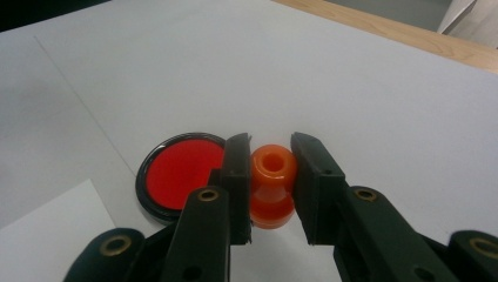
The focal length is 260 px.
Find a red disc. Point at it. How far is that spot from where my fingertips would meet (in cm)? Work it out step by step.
Where the fingertips would meet: pixel (268, 155), depth ≈ 11.2 cm
Red disc: pixel (180, 167), depth ≈ 17.0 cm
Forward = object depth - fingertip depth = 17.0 - 11.2 = 5.8 cm
Right of the fingertips ≈ -5.4 cm
Down from the fingertips ≈ 1.1 cm
Straight-line distance = sqrt(forward^2 + right^2 + down^2) = sqrt(5.8^2 + (-5.4)^2 + 1.1^2) = 8.0 cm
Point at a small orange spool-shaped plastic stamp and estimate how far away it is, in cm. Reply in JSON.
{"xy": [278, 179], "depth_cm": 8.8}
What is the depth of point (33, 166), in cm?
19.3
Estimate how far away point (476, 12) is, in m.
1.676
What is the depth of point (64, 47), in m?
0.318
